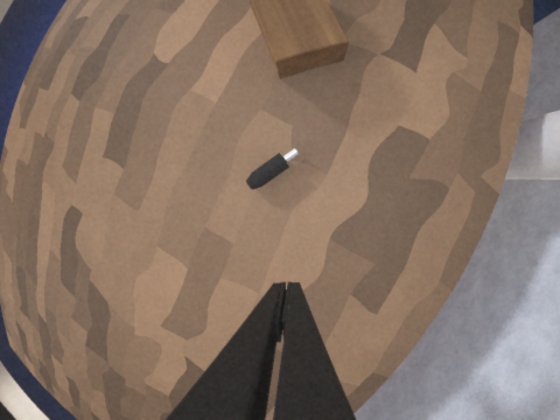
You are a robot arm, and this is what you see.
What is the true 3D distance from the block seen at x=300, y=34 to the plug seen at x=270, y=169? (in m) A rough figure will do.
0.10 meters
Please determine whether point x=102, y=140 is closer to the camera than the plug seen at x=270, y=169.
no
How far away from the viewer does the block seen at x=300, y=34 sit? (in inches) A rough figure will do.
5 inches
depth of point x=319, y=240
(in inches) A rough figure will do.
7 inches
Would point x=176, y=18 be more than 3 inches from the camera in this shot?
yes
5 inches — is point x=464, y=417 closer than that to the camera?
no
